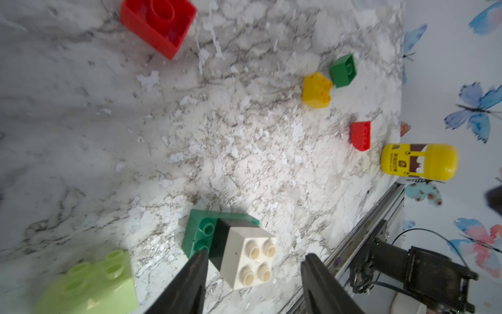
A gripper closing on the white square plastic brick needs an opening of about 3.7cm.
The white square plastic brick appears at a camera distance of 11.9cm.
